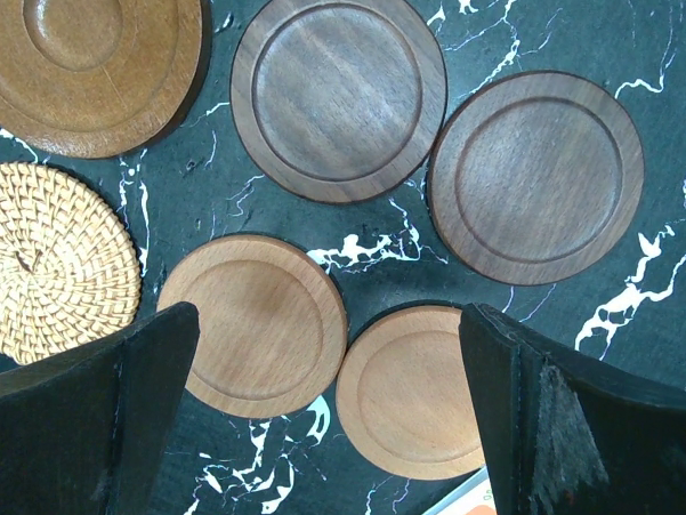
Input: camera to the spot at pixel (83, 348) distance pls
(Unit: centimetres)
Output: 10.0 centimetres.
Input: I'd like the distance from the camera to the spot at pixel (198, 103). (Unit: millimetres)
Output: 195 millimetres.
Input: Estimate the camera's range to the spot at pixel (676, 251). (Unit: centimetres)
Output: 19.5 centimetres.
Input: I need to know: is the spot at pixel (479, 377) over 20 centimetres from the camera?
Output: Nope.
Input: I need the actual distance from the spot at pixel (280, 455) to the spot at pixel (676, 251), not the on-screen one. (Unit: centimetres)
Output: 21.2 centimetres.
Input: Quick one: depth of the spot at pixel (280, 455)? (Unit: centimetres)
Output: 23.1 centimetres.
